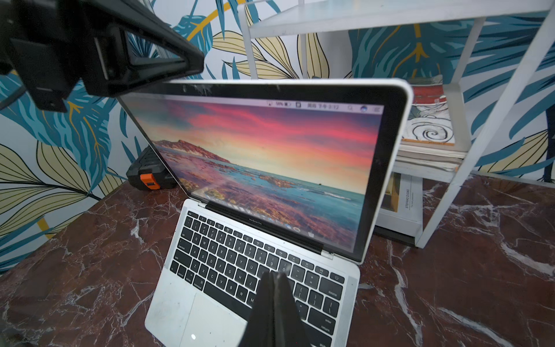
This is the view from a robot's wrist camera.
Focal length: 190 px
At what distance from the camera does the point at 127,225 appear (centimeters)?
52.2 centimetres
Is the point at 387,311 at a shallower depth than the point at 404,71? Reply YES or NO.
YES
Judging by depth only, is the point at 294,27 nearer to the viewer than the point at 408,232? Reply YES or NO.
YES
how far is the point at 387,311 from the point at 294,27 in real life
[centimeters]
40.5 centimetres
Depth to the point at 310,262, please. [centimeters]
25.9 centimetres
